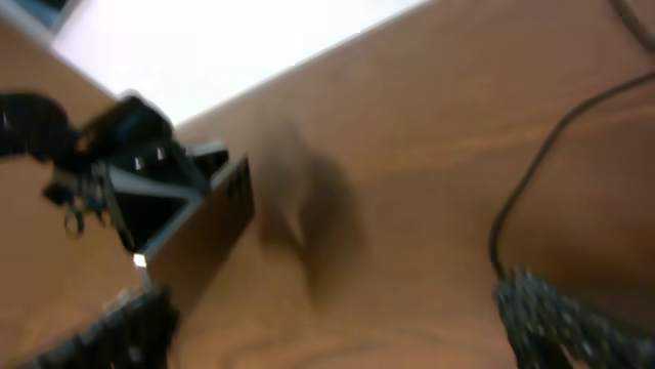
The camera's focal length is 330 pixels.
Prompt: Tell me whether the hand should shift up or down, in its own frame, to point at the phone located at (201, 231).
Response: down

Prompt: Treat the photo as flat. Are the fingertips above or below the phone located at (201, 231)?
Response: below

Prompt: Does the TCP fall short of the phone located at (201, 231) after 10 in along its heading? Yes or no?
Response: no

